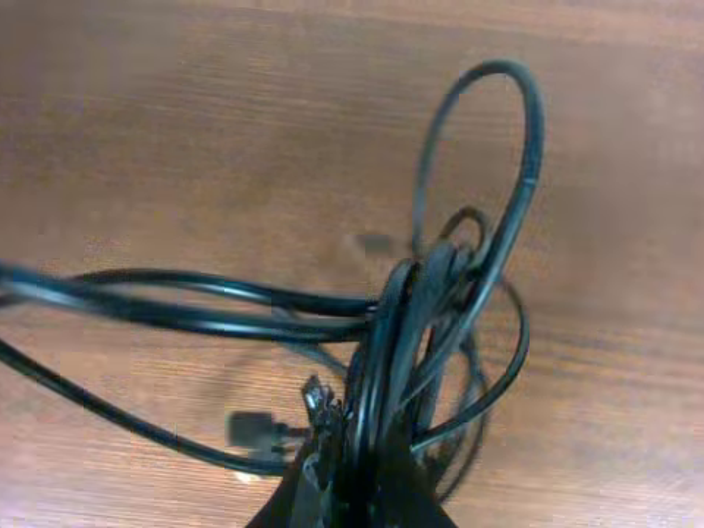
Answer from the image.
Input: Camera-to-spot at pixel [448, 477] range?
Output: About 0.283 m.
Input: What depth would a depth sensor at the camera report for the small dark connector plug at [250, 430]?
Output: Somewhere near 0.291 m.
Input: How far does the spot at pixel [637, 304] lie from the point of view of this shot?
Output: The spot at pixel [637, 304] sits about 0.315 m away.
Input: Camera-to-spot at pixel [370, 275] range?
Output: Depth: 0.320 m.
